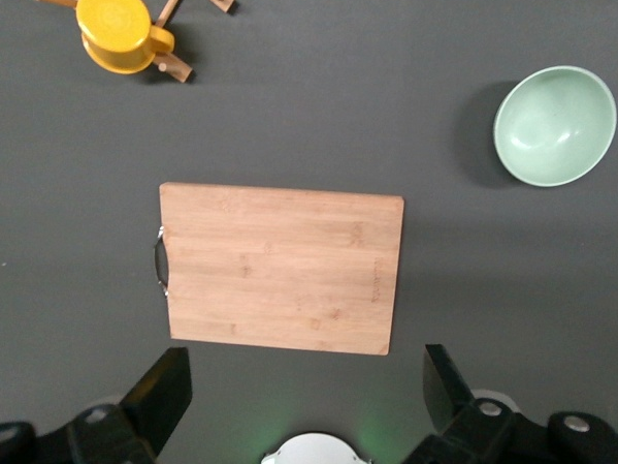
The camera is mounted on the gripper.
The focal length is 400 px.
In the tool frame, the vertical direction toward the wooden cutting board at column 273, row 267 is down.
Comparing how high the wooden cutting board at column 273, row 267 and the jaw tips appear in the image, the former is higher.
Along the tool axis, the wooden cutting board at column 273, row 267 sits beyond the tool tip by 39.5 cm.
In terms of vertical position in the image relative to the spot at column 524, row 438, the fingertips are further up.
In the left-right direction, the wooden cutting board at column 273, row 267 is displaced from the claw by 7.4 cm left.
